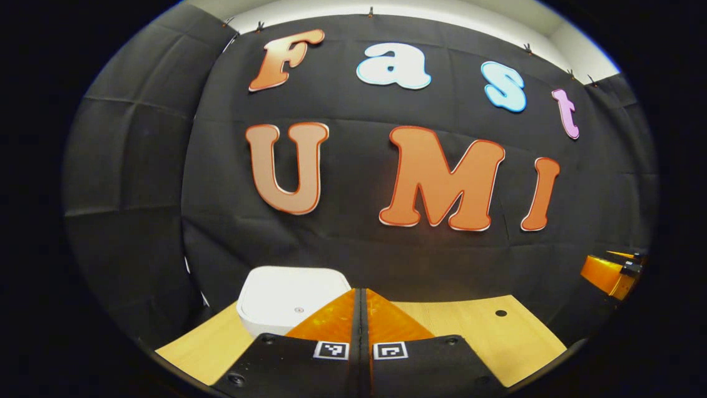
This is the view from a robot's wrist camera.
How far back from the lens is the spot at <525, 182>? Report lengths in m. Answer in JSON. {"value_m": 0.503}
If you measured straight from the spot at <525, 182> to the spot at <257, 127> with a ruler, what would you get? Report lengths in m. Answer in JSON. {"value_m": 0.953}
From where this photo was taken, how far away is the spot at <375, 276>? Report lengths in m. Answer in JSON. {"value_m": 0.681}
Depth reading at the spot at <413, 72>? Report lengths in m. Answer in JSON. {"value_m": 0.514}
Distance of the spot at <497, 250> from the lens? Report lengths in m. Answer in JSON. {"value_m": 0.580}
how far is the spot at <497, 250> from the spot at <413, 72> in real life
Report lengths in m. Answer in JSON. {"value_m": 0.767}
